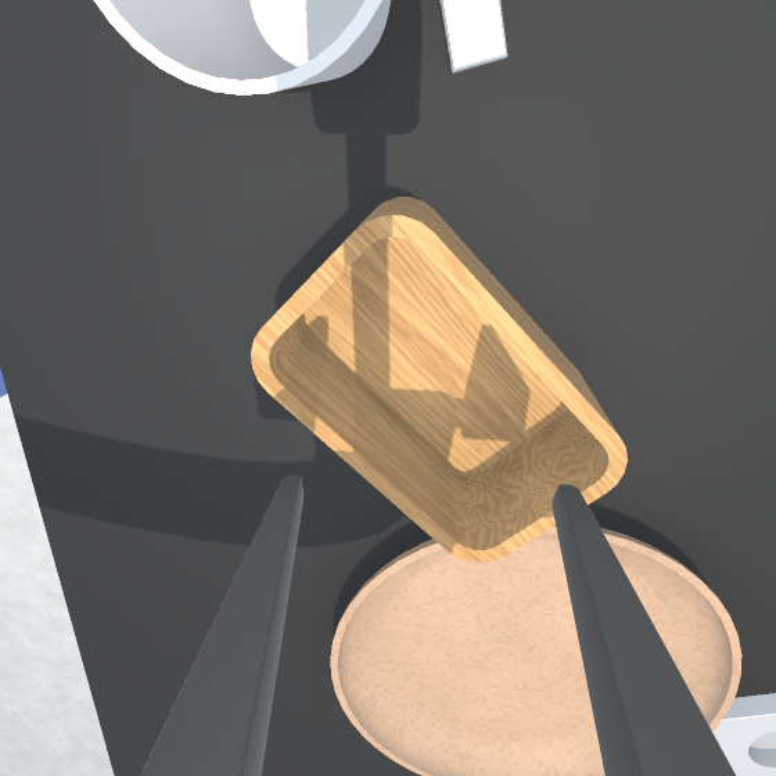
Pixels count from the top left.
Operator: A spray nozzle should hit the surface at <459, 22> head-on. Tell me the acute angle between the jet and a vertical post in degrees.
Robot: 0°
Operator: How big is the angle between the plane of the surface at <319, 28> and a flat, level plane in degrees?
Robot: 0°
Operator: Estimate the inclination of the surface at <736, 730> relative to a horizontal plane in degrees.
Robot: 0°
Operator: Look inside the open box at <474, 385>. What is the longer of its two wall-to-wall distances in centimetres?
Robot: 12 cm
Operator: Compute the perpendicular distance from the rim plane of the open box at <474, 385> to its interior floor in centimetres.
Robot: 5 cm
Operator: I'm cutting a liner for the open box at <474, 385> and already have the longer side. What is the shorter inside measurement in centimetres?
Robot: 7 cm
